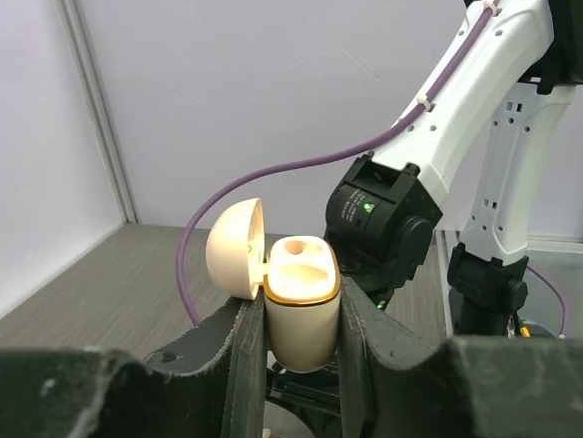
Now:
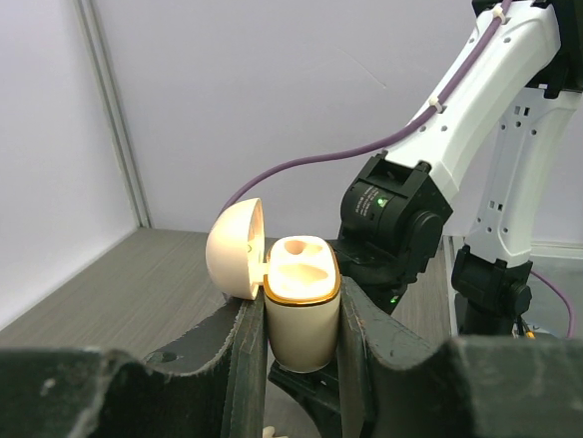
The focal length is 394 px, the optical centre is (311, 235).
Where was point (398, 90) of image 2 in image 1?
[391, 82]
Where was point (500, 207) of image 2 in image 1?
[494, 205]
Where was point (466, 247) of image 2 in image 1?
[461, 245]
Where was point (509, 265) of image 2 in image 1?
[505, 263]
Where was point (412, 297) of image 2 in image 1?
[406, 293]
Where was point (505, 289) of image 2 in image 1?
[502, 287]
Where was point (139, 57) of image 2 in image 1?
[122, 47]
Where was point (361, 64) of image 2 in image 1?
[353, 56]
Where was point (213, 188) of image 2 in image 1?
[201, 183]
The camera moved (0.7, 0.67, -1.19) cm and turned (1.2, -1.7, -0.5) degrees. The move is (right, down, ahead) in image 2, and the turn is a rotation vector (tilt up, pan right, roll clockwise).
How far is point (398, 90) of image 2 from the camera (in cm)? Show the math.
Same point in image 1: (391, 82)
Lens distortion: small
Corrected for the turn = (391, 82) rotated by (-1.2, 1.7, 0.5) degrees = (404, 91)
Shift in x = 404 - 398 = 6 px, too small to triangulate
Depth by eye ≈ 70.9 cm
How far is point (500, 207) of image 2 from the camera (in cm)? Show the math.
Same point in image 1: (494, 205)
Lens distortion: small
Corrected for the turn = (494, 205) rotated by (-1.2, 1.7, 0.5) degrees = (508, 215)
Shift in x = 508 - 500 = 8 px, too small to triangulate
Depth by eye ≈ 44.4 cm
